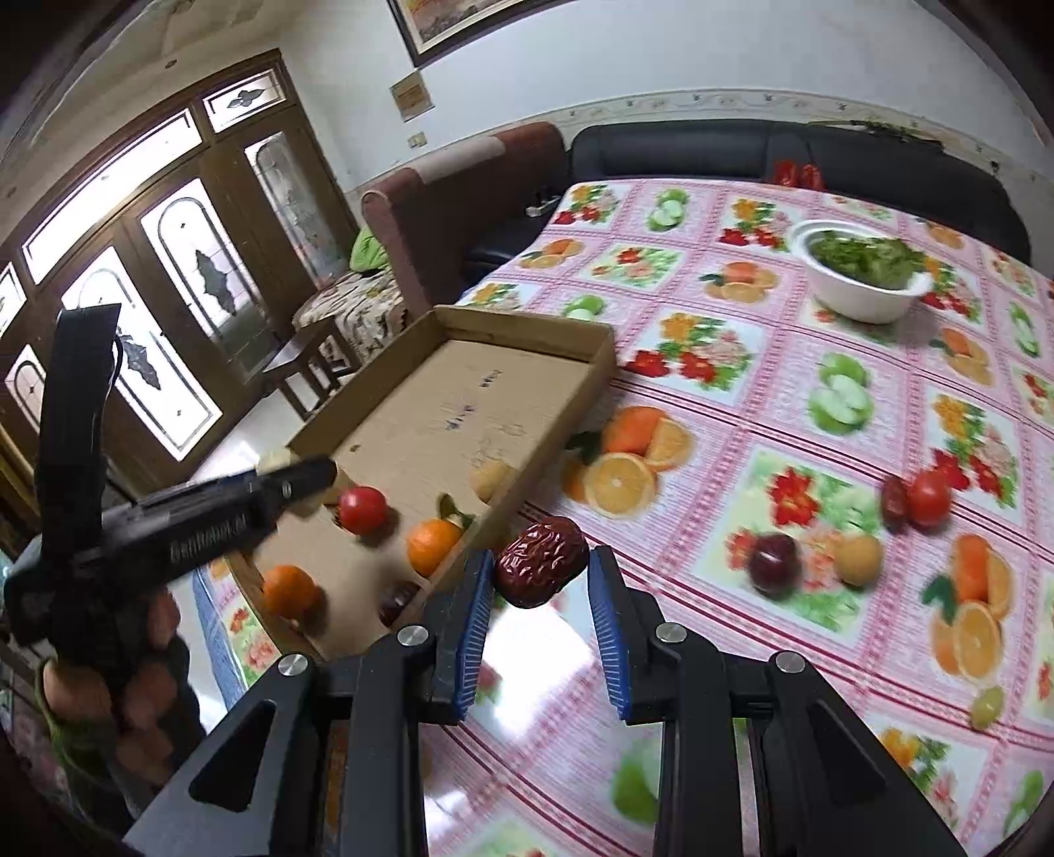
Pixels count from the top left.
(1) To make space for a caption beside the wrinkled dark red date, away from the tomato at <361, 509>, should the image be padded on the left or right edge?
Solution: Right.
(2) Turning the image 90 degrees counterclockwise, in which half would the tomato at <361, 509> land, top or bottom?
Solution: Bottom.
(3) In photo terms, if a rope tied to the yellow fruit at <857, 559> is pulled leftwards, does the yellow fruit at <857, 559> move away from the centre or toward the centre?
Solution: Toward the centre.
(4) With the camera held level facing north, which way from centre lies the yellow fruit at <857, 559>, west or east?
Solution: East.
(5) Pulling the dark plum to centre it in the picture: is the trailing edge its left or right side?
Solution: Right.
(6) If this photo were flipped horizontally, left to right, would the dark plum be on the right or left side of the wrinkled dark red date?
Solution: Left.
